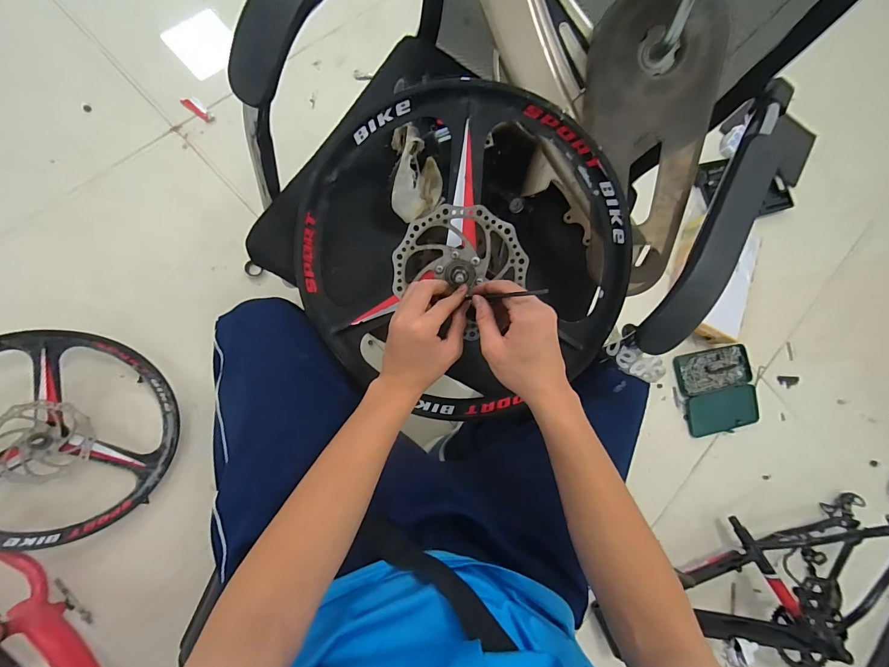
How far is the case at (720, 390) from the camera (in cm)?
115.4
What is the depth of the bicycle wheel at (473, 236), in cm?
46.8
